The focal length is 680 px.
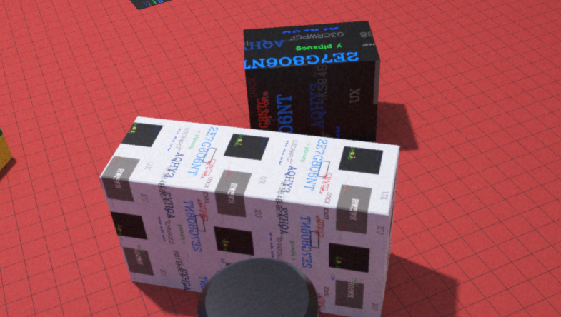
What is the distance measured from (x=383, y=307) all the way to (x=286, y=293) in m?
0.171

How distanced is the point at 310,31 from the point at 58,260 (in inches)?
10.42

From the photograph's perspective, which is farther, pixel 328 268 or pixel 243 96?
pixel 243 96

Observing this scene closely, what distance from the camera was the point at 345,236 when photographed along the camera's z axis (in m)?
0.392

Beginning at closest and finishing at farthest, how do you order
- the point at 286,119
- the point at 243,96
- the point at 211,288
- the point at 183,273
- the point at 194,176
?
the point at 211,288
the point at 194,176
the point at 183,273
the point at 286,119
the point at 243,96

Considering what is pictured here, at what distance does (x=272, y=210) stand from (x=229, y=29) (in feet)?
1.234

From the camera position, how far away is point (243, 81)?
0.650m

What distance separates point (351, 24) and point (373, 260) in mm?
234

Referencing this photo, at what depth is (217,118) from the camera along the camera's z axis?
1.996 ft

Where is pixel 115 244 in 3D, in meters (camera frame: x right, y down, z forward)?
(-0.122, 0.064, 0.501)

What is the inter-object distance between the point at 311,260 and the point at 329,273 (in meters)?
0.015

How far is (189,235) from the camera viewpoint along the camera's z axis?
42.5 cm

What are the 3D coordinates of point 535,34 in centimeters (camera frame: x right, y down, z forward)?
(26.0, -12.6, 68.8)

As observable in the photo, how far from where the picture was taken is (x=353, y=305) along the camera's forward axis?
1.420ft

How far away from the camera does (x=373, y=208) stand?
0.376 metres

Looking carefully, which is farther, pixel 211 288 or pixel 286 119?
pixel 286 119

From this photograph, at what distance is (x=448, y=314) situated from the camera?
44.1cm

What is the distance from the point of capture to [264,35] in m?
0.553

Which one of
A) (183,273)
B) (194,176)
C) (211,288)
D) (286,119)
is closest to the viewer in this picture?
(211,288)

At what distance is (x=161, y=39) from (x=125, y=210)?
33.4 cm

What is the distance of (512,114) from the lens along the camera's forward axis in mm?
593

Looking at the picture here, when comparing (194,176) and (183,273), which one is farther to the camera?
(183,273)

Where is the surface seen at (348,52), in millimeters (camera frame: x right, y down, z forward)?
(53, -83, 528)
